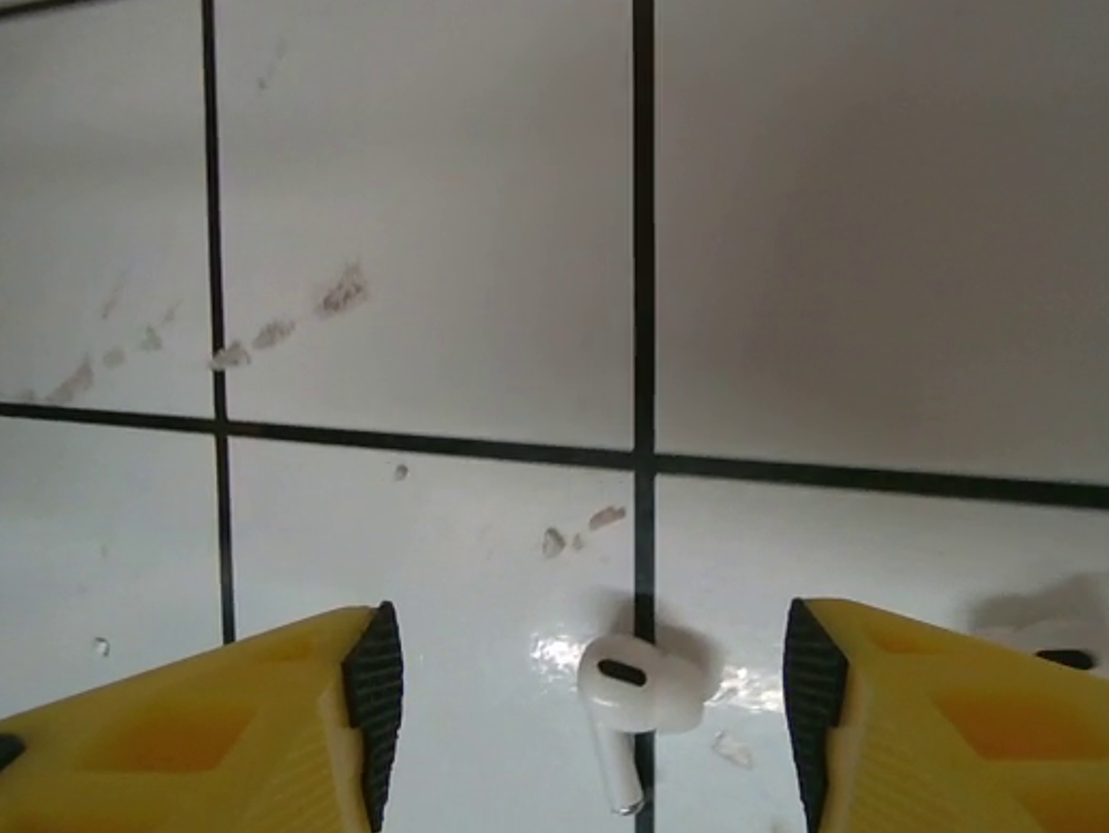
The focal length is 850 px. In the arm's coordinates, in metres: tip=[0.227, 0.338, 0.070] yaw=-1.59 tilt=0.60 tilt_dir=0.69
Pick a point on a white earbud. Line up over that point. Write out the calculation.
White earbud: at (638, 690)
Going straight down, the gripper lands at: (725, 527)
Error right in the picture ≈ -0.013 m
Error up in the picture ≈ -0.026 m
Picture right, in the arm's axes = (cos(yaw), sin(yaw)) = (cos(-1.59), sin(-1.59)) = (-0.019, -1.000)
Picture up, in the arm's axes = (-sin(yaw), cos(yaw)) = (1.000, -0.019)
Move = error right × picture right + error up × picture up = -0.013 × (-0.019, -1.000) + (-0.026) × (1.000, -0.019) = (-0.026, 0.013) m
Target = tip + move = (0.227, 0.338) + (-0.026, 0.013) = (0.201, 0.351) m
Distance to move = √((-0.026)² + 0.013²) = 0.029 m
Already lined up (within 0.02 m)? 0.029 ≥ 0.02, so no
